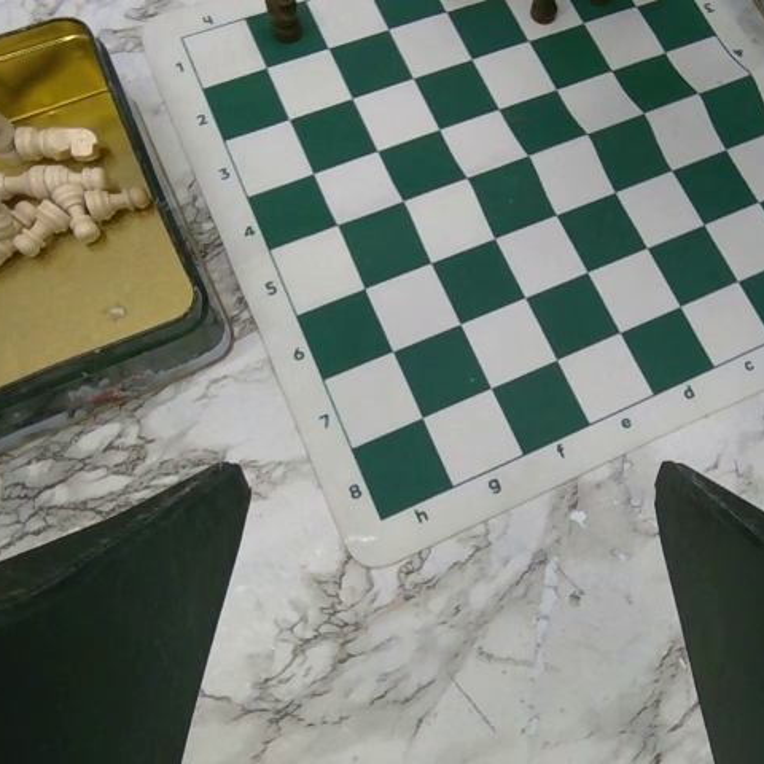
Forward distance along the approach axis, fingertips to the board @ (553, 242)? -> about 8.5 inches
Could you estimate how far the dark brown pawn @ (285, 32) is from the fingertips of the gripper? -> about 13.5 inches
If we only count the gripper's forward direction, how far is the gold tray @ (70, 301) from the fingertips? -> about 6.7 inches
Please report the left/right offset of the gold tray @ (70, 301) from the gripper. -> left 7.7 inches
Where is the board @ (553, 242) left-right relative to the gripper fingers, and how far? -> right 1.8 inches
